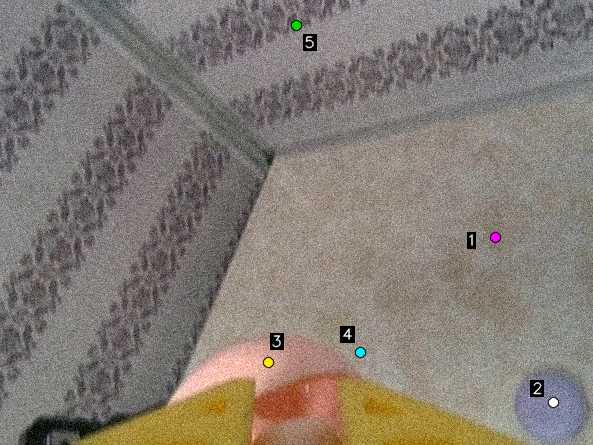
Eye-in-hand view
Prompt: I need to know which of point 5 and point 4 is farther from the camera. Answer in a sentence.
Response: Point 5 lies farther out.

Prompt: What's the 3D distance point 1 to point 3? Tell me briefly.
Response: Roughly 47.1 centimeters.

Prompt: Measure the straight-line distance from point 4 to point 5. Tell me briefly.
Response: Estimated: 39.5 centimeters.

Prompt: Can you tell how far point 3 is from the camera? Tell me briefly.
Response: 10.2 centimeters from the camera.

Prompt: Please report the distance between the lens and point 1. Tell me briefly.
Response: 52.8 centimeters or so.

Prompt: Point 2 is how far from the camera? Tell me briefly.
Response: Roughly 39.7 centimeters.

